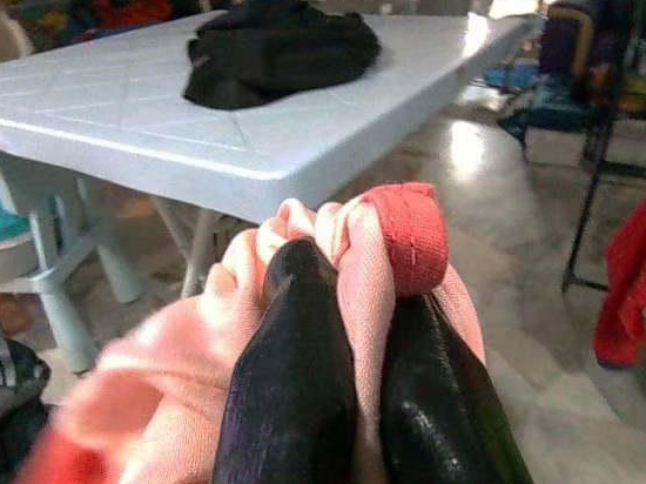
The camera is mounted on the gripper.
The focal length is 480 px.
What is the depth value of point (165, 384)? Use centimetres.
8.9
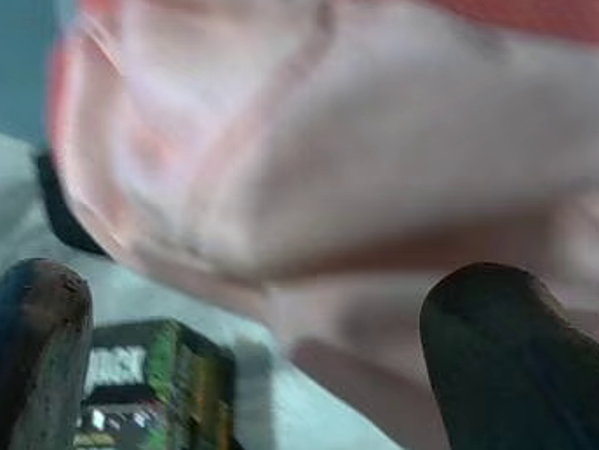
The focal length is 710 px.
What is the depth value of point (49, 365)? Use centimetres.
7.4
